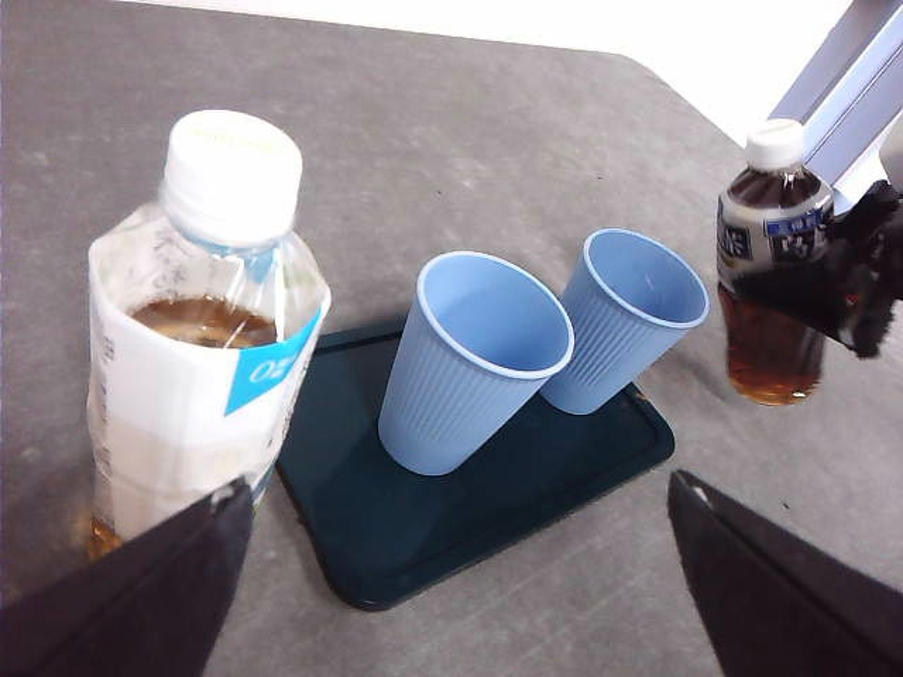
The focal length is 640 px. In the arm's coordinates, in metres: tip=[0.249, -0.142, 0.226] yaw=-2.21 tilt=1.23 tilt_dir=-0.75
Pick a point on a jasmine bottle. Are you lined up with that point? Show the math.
Jasmine bottle: pixel (199, 332)
Spot straight below the gripper: below the image
Error right in the image ~ -0.063 m
Error up in the image ~ 0.050 m
Image right, in the arm's axes = (cos(yaw), sin(yaw)) = (cos(-2.21), sin(-2.21)) = (-0.597, -0.803)
Image up, in the arm's axes = (-sin(yaw), cos(yaw)) = (0.803, -0.597)
Move = error right * image right + error up * image up = -0.063 * (-0.597, -0.803) + 0.050 * (0.803, -0.597) = (0.078, 0.021) m
Goal = tip + move = (0.249, -0.142) + (0.078, 0.021) = (0.327, -0.121) m
Distance to move = sqrt(0.078**2 + 0.021**2) = 0.081 m
Lined up (within 0.02 m)? 0.081 >= 0.02, so no
